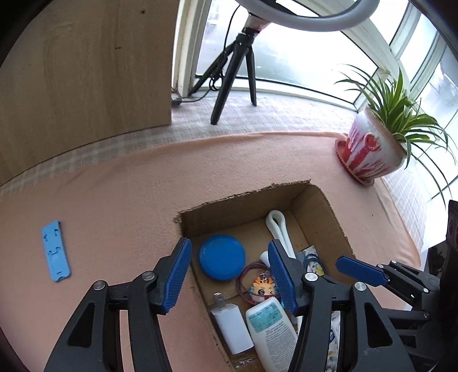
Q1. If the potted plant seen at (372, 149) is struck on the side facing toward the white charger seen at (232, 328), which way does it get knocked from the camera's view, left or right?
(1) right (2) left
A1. (1) right

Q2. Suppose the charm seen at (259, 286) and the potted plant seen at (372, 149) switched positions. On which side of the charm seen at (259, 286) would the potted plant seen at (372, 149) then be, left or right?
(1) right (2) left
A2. (2) left

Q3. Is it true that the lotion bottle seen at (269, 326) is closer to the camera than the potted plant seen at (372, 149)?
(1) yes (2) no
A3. (1) yes

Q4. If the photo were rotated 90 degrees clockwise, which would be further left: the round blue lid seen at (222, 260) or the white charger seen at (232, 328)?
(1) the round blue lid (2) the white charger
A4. (2) the white charger

